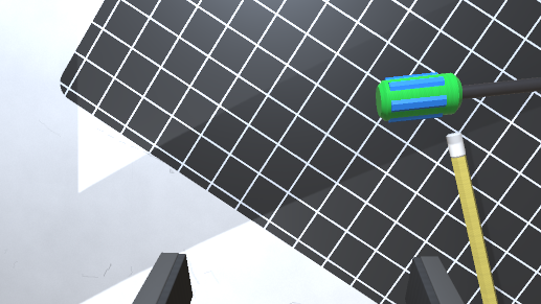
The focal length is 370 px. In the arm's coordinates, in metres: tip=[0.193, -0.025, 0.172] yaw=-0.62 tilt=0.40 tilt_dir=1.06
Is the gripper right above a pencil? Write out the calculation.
Pencil: pixel (476, 238)
Spot straight below the gripper: (307, 202)
Offset right in the image ≈ 0.102 m
Offset up in the image ≈ -0.019 m
Image right, in the arm's axes = (cos(yaw), sin(yaw)) = (cos(-0.62), sin(-0.62)) = (0.814, -0.581)
Image up, in the arm's axes = (-sin(yaw), cos(yaw)) = (0.581, 0.814)
Move = offset right · image right + offset up · image up = 0.102 · (0.814, -0.581) + (-0.019) · (0.581, 0.814) = (0.072, -0.075) m
New position = tip + move = (0.193, -0.025) + (0.072, -0.075) = (0.265, -0.100) m
Length of the move = √(0.072² + (-0.075)²) = 0.104 m
Lined up (within 0.02 m)? 0.104 ≥ 0.02, so no
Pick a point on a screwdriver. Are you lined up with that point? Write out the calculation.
Screwdriver: pixel (443, 94)
Spot straight below the gripper: (307, 202)
Offset right in the image ≈ 0.073 m
Offset up in the image ≈ 0.066 m
Image right, in the arm's axes = (cos(yaw), sin(yaw)) = (cos(-0.62), sin(-0.62)) = (0.814, -0.581)
Image up, in the arm's axes = (-sin(yaw), cos(yaw)) = (0.581, 0.814)
Move = offset right · image right + offset up · image up = 0.073 · (0.814, -0.581) + 0.066 · (0.581, 0.814) = (0.098, 0.011) m
New position = tip + move = (0.193, -0.025) + (0.098, 0.011) = (0.291, -0.014) m
Length of the move = √(0.098² + 0.011²) = 0.099 m
Lined up (within 0.02 m)? 0.099 ≥ 0.02, so no
